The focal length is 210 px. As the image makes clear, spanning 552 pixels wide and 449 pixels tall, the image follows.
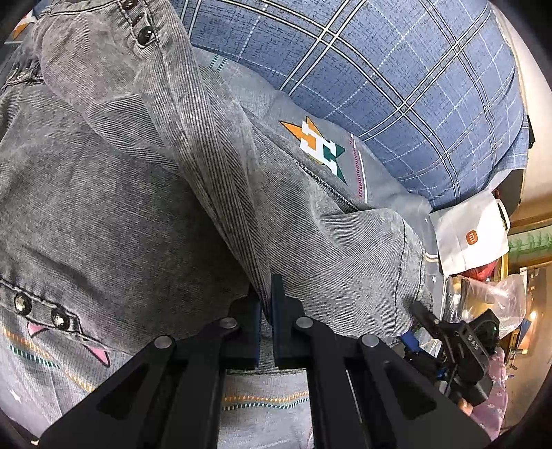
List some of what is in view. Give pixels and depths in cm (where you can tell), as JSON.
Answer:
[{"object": "grey denim pants", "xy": [114, 180], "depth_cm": 10.7}, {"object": "grey patterned bedsheet", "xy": [376, 187], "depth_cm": 27.8}, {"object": "blue plaid pillow", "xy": [397, 69], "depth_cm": 18.5}, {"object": "white paper bag", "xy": [469, 235]}]

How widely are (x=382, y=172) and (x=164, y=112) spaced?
1.086 ft

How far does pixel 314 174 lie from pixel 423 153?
11.43 inches

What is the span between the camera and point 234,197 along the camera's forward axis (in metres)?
0.109

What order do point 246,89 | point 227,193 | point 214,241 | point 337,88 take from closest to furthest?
point 227,193 → point 214,241 → point 246,89 → point 337,88

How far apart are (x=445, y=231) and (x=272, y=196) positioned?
0.532 metres

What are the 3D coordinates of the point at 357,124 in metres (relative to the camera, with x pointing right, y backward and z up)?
(0.141, -0.281, 0.158)

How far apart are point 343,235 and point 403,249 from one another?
0.109 m

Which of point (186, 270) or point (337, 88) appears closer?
point (186, 270)

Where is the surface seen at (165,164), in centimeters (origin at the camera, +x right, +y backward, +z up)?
(-6.8, -12.6, 4.1)

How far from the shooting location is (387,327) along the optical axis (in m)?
0.183

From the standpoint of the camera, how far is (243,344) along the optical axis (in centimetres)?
7.1

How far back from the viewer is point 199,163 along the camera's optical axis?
0.106 meters

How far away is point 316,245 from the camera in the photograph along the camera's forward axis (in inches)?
6.01

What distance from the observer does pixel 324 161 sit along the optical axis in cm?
23.2

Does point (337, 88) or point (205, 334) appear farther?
point (337, 88)

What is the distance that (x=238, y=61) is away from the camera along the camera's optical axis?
0.672 feet

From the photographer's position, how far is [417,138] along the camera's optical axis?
0.903 ft
